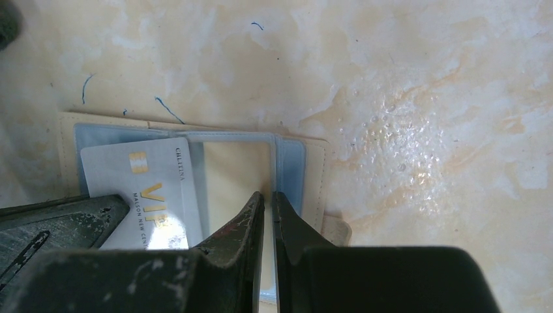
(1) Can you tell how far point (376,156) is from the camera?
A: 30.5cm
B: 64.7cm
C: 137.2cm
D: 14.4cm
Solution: D: 14.4cm
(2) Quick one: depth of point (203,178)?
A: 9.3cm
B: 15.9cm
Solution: B: 15.9cm
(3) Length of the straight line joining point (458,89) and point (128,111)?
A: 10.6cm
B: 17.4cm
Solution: B: 17.4cm
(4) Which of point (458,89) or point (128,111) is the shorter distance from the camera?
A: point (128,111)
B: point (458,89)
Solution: B: point (458,89)
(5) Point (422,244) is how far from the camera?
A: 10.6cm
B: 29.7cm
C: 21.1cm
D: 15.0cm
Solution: D: 15.0cm
